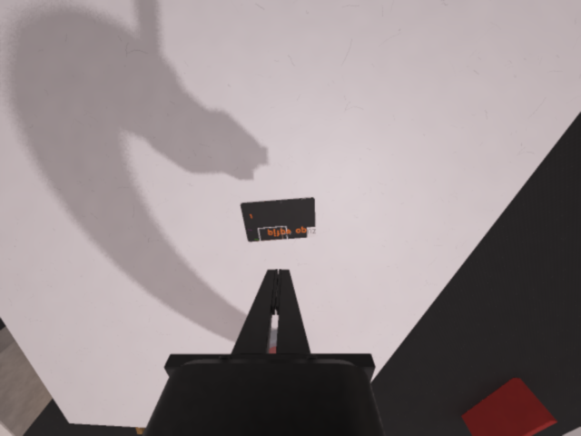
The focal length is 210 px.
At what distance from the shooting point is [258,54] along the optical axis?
17.4 centimetres

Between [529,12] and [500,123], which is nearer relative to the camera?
[529,12]

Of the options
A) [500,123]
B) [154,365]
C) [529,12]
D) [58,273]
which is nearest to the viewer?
[529,12]

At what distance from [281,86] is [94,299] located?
386 mm

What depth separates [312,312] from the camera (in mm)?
328

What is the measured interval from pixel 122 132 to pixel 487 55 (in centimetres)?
33.7

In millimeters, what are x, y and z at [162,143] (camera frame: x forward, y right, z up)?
(206, -127, 74)

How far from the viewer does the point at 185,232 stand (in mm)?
255

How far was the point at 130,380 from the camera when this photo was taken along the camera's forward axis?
0.412 m

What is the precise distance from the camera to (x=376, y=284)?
30.3 cm

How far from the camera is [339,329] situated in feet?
1.147

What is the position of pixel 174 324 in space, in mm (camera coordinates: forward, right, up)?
(335, -187, -173)

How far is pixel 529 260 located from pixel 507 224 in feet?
1.292

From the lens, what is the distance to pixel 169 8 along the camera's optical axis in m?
0.160

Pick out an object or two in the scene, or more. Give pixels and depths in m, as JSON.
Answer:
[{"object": "card", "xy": [279, 219], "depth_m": 0.248}]

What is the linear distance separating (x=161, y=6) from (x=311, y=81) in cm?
12.8

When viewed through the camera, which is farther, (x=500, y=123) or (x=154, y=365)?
(x=154, y=365)

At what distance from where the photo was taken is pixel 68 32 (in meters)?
0.165
